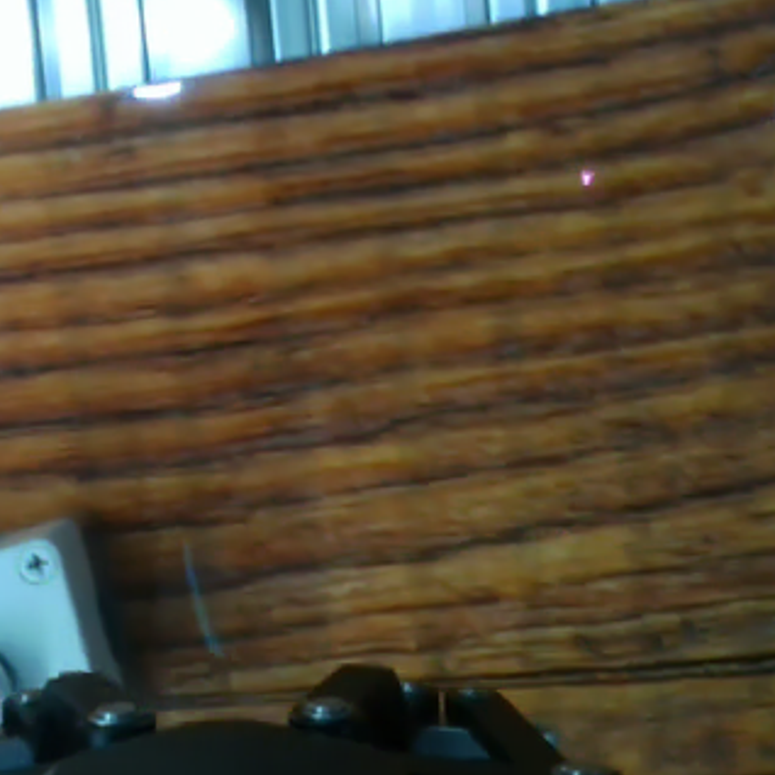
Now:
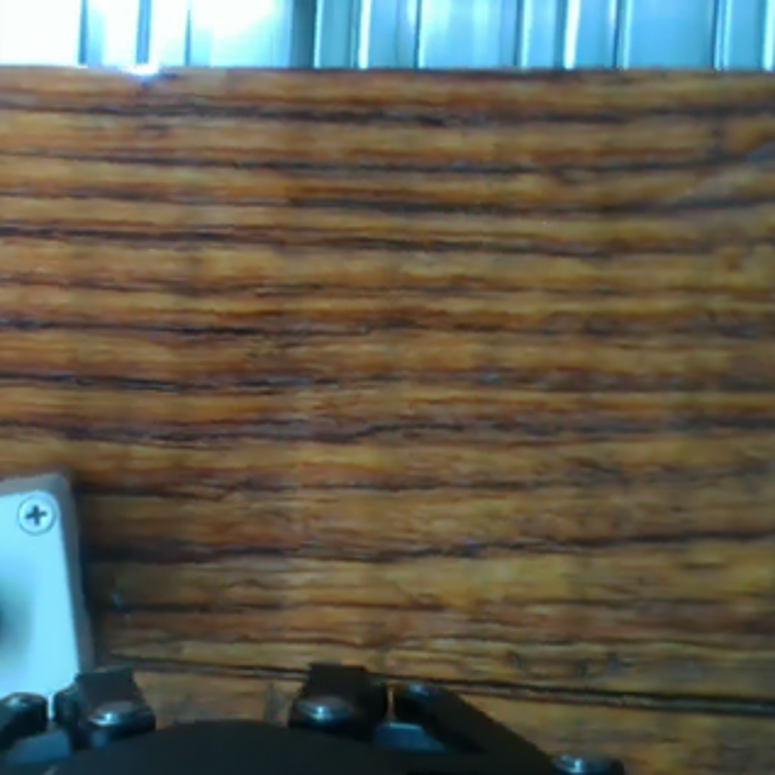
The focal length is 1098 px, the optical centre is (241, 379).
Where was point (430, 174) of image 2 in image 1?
[410, 150]
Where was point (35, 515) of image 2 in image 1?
[37, 565]
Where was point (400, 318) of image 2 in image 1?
[404, 303]
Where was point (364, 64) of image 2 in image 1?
[326, 50]
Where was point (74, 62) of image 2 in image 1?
[33, 101]
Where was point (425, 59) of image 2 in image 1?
[389, 33]
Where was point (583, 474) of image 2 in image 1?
[625, 436]
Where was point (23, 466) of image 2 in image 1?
[37, 516]
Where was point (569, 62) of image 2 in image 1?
[542, 8]
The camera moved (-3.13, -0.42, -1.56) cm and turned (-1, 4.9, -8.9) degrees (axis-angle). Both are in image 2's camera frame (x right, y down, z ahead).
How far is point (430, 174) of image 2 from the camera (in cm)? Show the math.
Match in image 1: (410, 150)
Lens distortion: small
Without the rotation = (410, 150) rotated by (1, -4.9, 8.9) degrees = (350, 154)
Shift in x = 350 - 430 = -80 px
Pixels from centre = 350 - 241 = 109 px
Depth = (focal length * move right - pixels from centre * move ahead) / shift = (1098 * (-3.13) - 109 * (-1.56)) / (-80) = (-3436.74 - (-170.04)) / (-80) = -3266.7 / (-80) = 40.8 cm
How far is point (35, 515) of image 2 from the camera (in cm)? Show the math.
Match in image 1: (37, 565)
Lens distortion: small
Without the rotation = (37, 565) rotated by (1, -4.9, 8.9) degrees = (-87, 507)
Shift in x = -87 - 35 = -122 px
Pixels from centre = -87 - 241 = -328 px
Depth = (focal length * move right - pixels from centre * move ahead) / shift = (1098 * (-3.13) - (-328) * (-1.56)) / (-122) = (-3436.74 - 511.68) / (-122) = -3948.42 / (-122) = 32.4 cm
